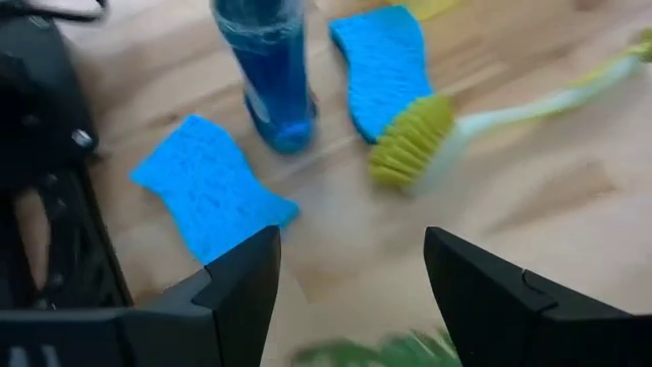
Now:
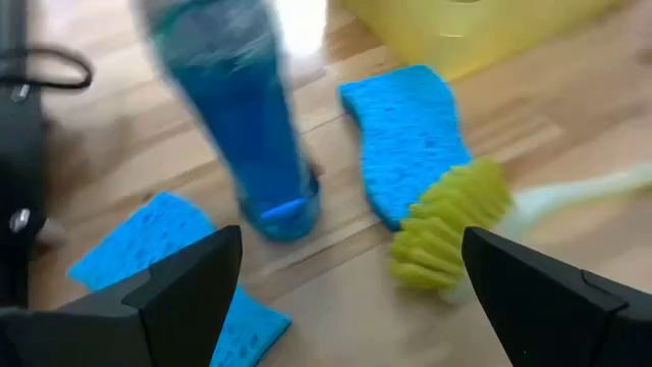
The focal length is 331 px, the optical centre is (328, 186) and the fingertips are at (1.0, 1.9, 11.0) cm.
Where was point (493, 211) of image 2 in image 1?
[443, 132]
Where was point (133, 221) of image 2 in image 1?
[172, 138]
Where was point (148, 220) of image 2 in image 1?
[183, 138]
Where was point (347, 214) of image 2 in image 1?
[337, 131]
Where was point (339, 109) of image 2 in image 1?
[329, 42]
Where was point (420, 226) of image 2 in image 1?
[391, 142]
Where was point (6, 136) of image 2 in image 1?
[40, 64]
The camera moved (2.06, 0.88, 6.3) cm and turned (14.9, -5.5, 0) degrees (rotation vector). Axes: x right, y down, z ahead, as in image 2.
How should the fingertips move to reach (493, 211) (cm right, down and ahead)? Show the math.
Match in image 1: (443, 132)
Lens distortion: small, but the point shifts too little to triangulate reliably
Depth ≈ 16.2 cm
Right of the camera = (x - centre x) · depth / focal length = (493 - 328) · 16.2 / 331 = 8.1 cm
Down from the camera = (y - centre y) · depth / focal length = (211 - 186) · 16.2 / 331 = 1.2 cm
Offset = (right, down, depth) - fingertips = (8.1, 1.2, 16.2) - (1.0, 1.9, 11.0) = (7.1, -0.7, 5.2) cm
Would the fingertips close on that exact spot? no
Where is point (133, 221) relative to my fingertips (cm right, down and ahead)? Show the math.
Match in image 1: (172, 138)
Lens distortion: small
With the camera's turn undone = (172, 138) rotated by (-14.9, 5.5, 0) degrees = (210, 225)
Shift in x = 210 - 133 = 77 px
Pixels from centre = 210 - 328 = -118 px
Depth = (focal length · move right - pixels from centre · move ahead) / shift = (331 · 2.06 - (-118) · 6.3) / 77 = (681.86 - (-743.4)) / 77 = 1425.26 / 77 = 18.5 cm
Right of the camera = (x - centre x) · depth / focal length = (133 - 328) · 18.5 / 331 = -10.9 cm
Down from the camera = (y - centre y) · depth / focal length = (221 - 186) · 18.5 / 331 = 2.0 cm
Offset = (right, down, depth) - fingertips = (-10.9, 2.0, 18.5) - (1.0, 1.9, 11.0) = (-11.9, 0.1, 7.5) cm
Would the fingertips close on that exact spot? no
